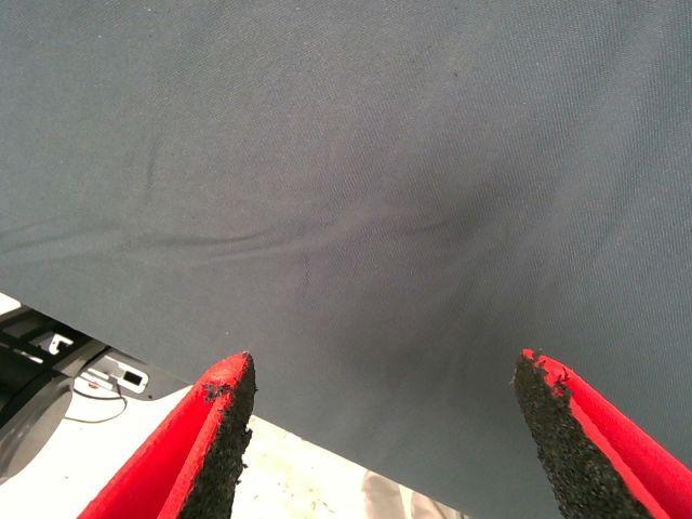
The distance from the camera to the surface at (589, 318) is 19.4cm.
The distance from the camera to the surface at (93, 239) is 18.9cm.
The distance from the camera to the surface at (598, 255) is 18.2cm.
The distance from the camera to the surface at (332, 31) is 15.4cm.
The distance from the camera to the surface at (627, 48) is 15.2cm.
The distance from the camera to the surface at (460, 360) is 20.5cm.
